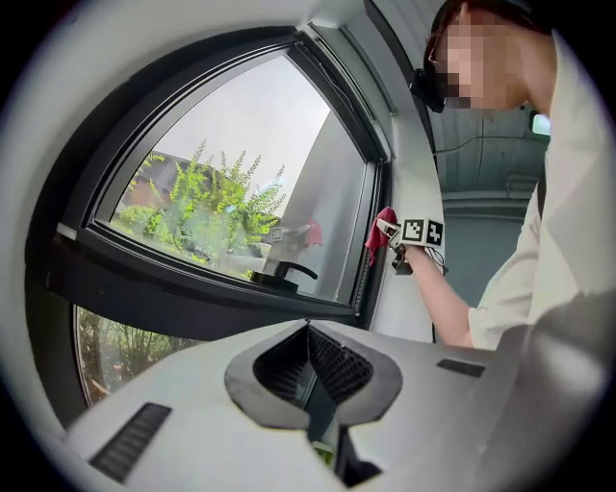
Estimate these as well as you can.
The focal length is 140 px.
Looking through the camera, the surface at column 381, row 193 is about 618 millimetres away.
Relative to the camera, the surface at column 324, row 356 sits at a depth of 82 millimetres.
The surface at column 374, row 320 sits 484 millimetres from the camera.
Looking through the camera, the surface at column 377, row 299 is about 501 millimetres away.
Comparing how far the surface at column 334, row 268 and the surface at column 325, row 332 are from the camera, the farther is the surface at column 334, row 268.
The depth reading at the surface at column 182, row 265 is 158 millimetres.
